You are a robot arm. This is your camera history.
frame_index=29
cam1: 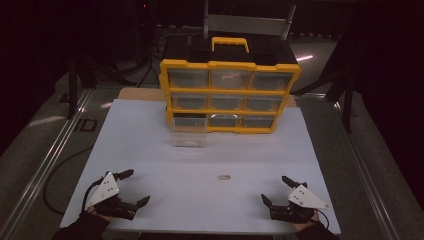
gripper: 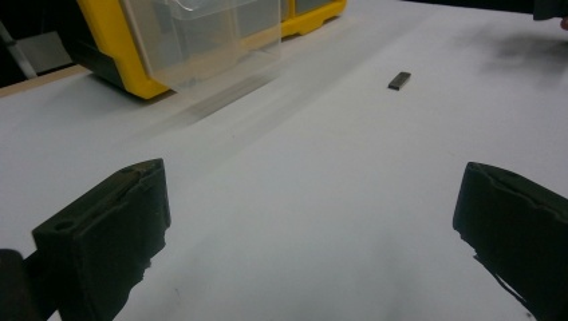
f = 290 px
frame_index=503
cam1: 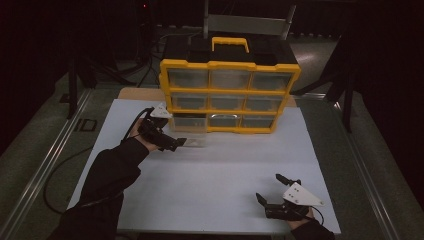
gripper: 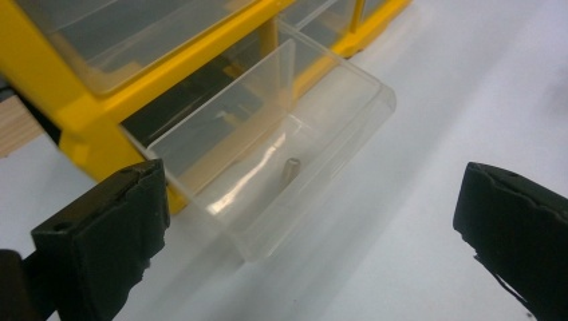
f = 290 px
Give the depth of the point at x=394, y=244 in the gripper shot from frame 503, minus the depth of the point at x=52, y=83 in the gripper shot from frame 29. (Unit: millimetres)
-130 mm
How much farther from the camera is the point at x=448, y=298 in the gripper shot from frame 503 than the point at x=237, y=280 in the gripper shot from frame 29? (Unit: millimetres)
52 mm
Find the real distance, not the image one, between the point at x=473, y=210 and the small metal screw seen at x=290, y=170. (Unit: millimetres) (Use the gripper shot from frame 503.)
Approx. 150 mm
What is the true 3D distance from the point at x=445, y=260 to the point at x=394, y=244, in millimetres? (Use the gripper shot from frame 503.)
Approx. 38 mm
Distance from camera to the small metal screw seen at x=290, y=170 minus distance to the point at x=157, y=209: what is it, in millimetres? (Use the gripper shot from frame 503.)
Approx. 144 mm
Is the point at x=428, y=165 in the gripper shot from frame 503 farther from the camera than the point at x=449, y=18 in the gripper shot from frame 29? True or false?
False
